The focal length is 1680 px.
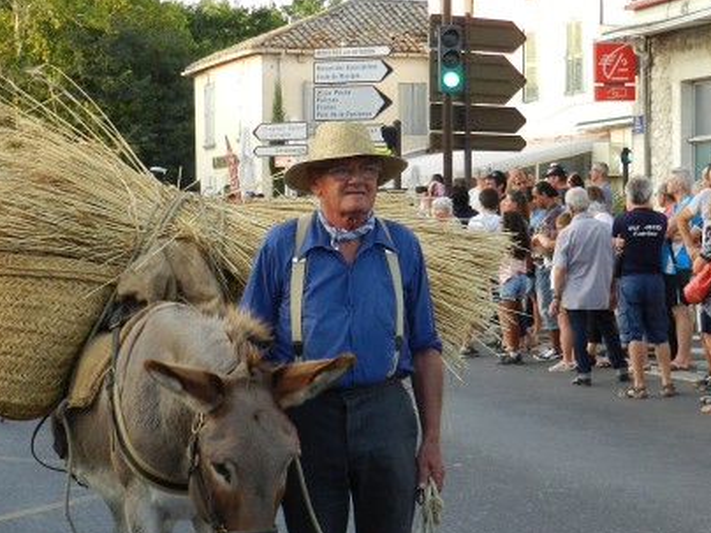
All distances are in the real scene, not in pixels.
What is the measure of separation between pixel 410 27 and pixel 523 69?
18371mm

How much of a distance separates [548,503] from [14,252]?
4168mm

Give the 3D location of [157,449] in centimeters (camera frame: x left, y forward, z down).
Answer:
(64, 539, 59)

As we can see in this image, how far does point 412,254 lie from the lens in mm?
5375

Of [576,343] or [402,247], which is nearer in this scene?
[402,247]

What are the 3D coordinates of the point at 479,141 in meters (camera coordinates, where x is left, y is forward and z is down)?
(-1.60, 21.64, -1.61)

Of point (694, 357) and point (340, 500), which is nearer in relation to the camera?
point (340, 500)

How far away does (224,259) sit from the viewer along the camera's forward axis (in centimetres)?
667

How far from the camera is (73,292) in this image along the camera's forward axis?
6.61 meters

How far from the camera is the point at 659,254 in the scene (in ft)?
49.4

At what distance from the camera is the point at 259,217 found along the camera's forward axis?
6.92m

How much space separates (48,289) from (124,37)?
60.3 metres

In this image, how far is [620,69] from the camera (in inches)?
1262

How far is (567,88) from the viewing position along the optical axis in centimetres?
4736

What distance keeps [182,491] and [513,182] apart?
15905 mm

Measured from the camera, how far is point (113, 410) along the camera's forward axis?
5.72 m

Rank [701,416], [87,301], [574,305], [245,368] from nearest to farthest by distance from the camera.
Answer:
[245,368] < [87,301] < [701,416] < [574,305]

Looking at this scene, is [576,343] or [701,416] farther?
[576,343]

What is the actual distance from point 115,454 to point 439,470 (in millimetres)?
1162

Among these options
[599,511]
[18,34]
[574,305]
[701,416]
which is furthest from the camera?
[18,34]

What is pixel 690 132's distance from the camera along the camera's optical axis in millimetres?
30019

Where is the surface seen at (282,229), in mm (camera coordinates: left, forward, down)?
(231, 5329, -117)

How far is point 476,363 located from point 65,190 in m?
11.9
